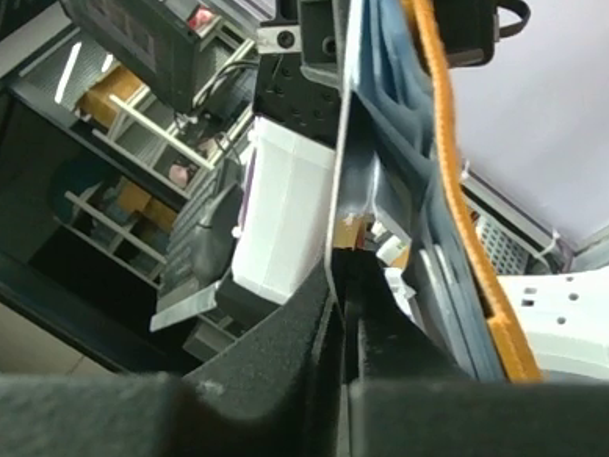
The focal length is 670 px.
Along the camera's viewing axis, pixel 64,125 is 4.43 m out.
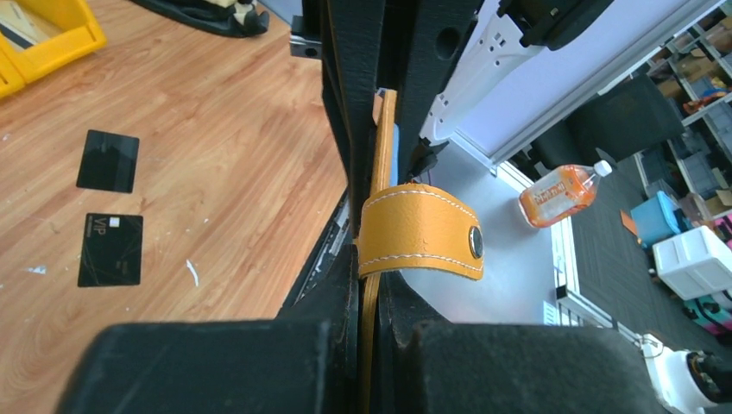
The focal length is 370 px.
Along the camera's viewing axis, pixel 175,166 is 0.48 m out.
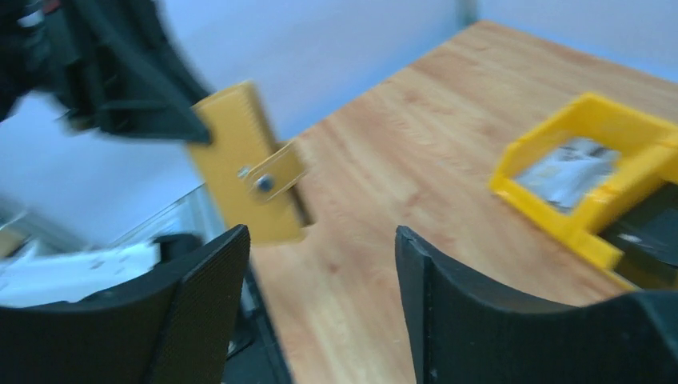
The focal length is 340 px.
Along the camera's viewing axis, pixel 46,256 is 0.67 m out.
